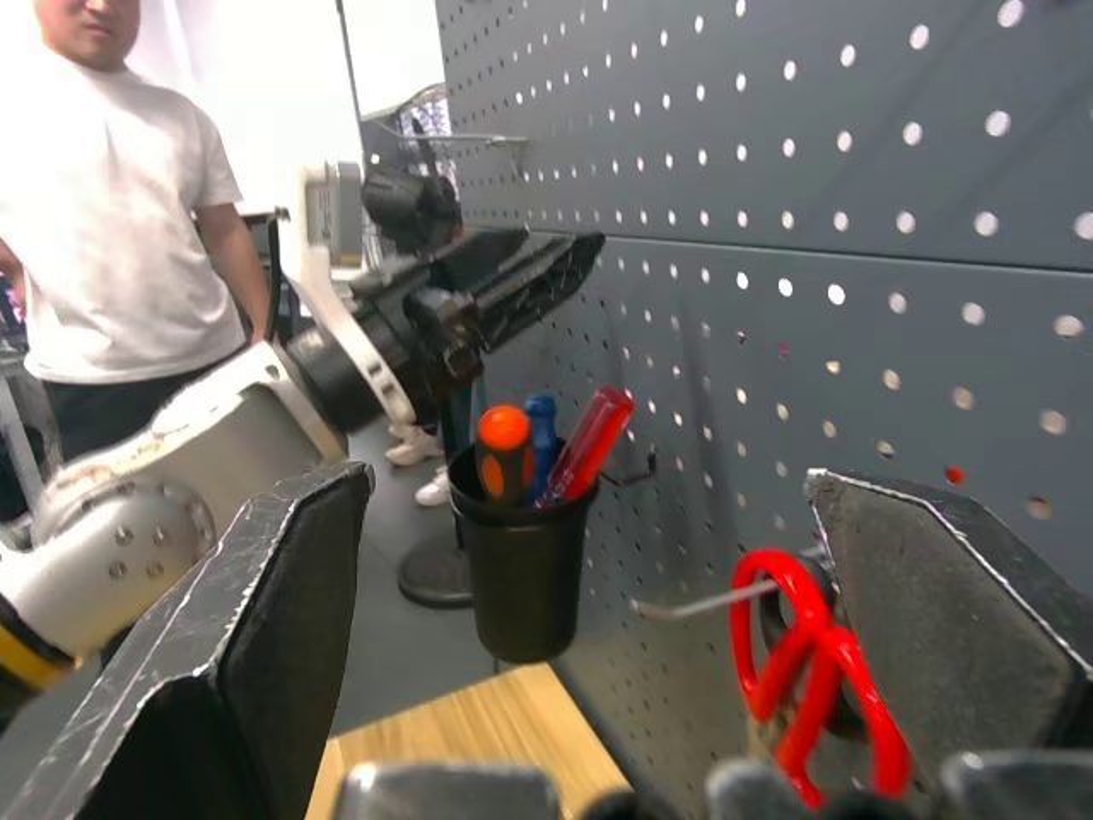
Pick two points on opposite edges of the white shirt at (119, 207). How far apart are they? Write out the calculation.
Real span ≈ 49.9 cm
Edges: (116, 74), (124, 381)
Apparent span = √((124 − 116)² + (381 − 74)²) = 307 px
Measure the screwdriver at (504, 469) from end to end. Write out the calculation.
Real span ≈ 5.1 cm
Edges: (504, 405), (504, 504)
Apparent span = 504 − 405 = 99 px
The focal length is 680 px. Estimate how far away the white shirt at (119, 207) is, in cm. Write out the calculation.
Depth = focal length × real span ÷ apparent span = 680 × 49.9 ÷ 307 = 110.5 cm
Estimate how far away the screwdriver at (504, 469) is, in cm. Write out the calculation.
Depth = focal length × real span ÷ apparent span = 680 × 5.1 ÷ 99 = 35.0 cm
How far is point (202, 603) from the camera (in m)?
0.07
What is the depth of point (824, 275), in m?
0.23
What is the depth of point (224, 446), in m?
0.24
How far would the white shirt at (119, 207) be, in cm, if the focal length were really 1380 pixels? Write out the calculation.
Depth = focal length × real span ÷ apparent span = 1380 × 49.9 ÷ 307 = 224.3 cm
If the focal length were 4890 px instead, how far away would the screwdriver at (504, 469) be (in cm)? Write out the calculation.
Depth = focal length × real span ÷ apparent span = 4890 × 5.1 ÷ 99 = 251.9 cm
